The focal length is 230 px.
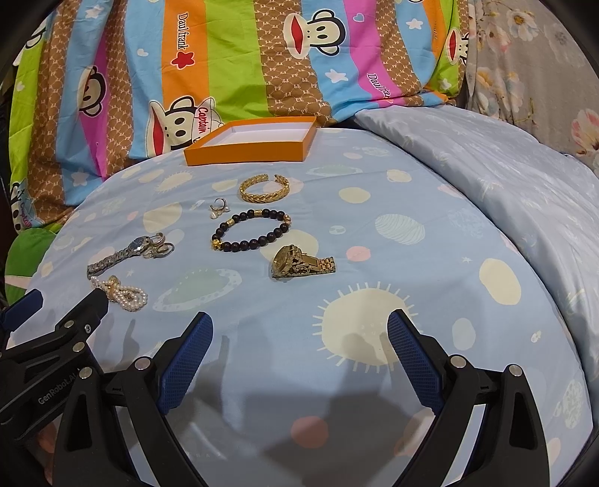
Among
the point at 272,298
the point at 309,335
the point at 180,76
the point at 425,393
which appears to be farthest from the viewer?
the point at 180,76

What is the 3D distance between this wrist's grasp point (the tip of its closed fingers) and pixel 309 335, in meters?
0.016

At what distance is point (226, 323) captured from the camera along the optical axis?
0.469 ft

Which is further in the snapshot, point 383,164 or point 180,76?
point 180,76

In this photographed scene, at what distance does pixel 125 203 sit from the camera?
0.282m

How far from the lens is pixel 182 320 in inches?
5.67

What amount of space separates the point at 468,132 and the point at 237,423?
663 mm

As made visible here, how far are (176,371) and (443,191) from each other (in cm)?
32.2

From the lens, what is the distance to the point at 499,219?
0.196 metres

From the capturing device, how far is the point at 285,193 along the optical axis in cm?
25.3

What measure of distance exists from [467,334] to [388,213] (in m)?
0.141

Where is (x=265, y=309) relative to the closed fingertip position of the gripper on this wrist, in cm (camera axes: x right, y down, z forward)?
(-2.4, 0.2, 2.1)

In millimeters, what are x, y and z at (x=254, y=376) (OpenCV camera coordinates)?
(-27, 71, 118)

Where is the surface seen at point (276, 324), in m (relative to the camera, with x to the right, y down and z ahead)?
(-0.015, 0.046, 0.142)

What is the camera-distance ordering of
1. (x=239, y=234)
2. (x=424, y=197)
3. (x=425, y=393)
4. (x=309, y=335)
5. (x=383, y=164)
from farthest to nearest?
(x=383, y=164) > (x=424, y=197) > (x=239, y=234) > (x=309, y=335) > (x=425, y=393)

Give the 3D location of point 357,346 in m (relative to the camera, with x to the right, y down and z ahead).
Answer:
(0.034, 0.057, 0.128)

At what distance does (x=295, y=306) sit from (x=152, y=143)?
59.0 cm

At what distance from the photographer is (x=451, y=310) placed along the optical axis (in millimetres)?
138

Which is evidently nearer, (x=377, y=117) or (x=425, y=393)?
(x=425, y=393)

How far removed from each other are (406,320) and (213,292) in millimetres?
131

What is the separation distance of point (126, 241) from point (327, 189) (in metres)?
0.244

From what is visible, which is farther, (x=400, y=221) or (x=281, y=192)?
(x=281, y=192)

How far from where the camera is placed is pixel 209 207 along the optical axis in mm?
245

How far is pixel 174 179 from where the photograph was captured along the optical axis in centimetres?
31.6

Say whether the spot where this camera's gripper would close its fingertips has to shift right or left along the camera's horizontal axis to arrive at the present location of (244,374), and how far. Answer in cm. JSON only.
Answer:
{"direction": "left", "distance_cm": 3.4}

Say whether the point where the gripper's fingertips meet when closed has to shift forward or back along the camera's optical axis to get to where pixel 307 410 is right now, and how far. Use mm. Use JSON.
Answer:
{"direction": "back", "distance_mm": 26}

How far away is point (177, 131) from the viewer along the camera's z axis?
0.458m
